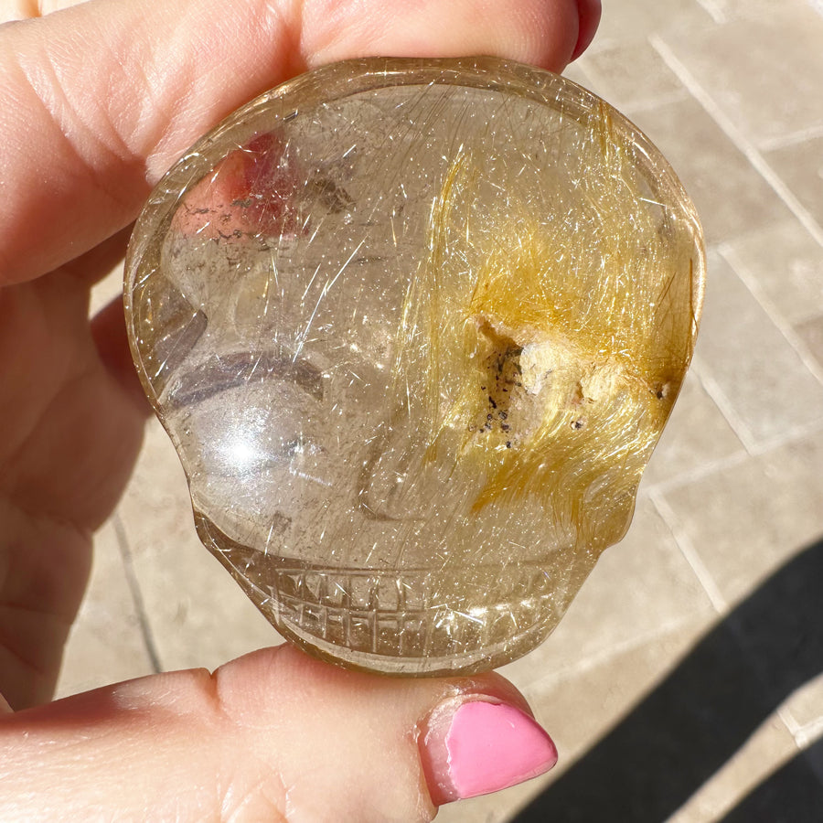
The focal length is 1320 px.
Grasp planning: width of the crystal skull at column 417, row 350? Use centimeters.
5.1 centimeters
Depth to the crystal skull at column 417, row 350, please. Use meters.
0.121 meters
